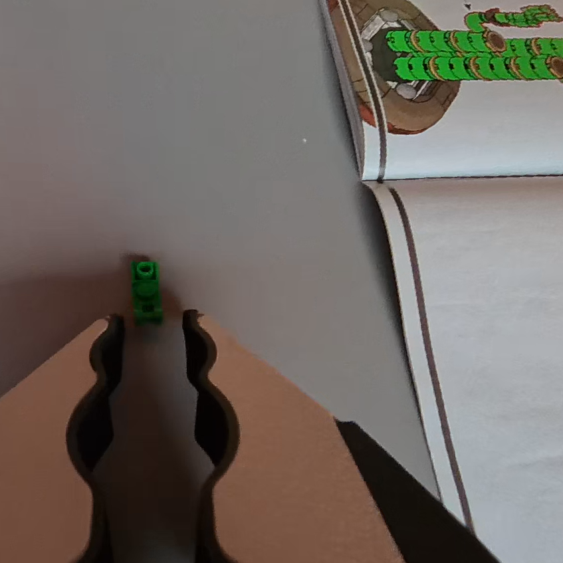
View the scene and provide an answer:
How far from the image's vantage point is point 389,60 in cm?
21.8

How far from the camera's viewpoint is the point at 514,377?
0.589ft

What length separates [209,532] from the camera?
70mm

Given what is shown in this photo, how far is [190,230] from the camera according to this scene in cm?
17.1

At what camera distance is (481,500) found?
0.522 ft

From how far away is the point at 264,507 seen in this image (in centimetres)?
7.6

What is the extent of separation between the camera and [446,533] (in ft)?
0.253

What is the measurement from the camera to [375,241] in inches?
7.47
